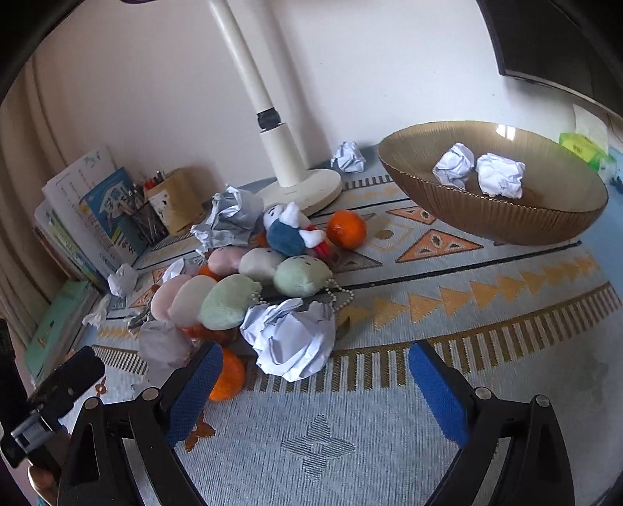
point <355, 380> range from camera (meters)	0.142
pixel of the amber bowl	<486, 218>
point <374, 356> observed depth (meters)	0.149
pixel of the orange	<229, 377>
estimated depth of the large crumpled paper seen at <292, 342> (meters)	0.131
